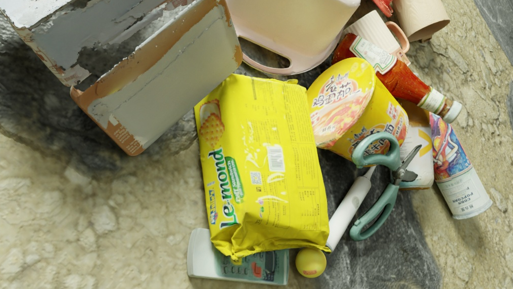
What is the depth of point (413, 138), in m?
0.721
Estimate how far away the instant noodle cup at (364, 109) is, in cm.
67.2
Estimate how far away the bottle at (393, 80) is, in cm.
70.5
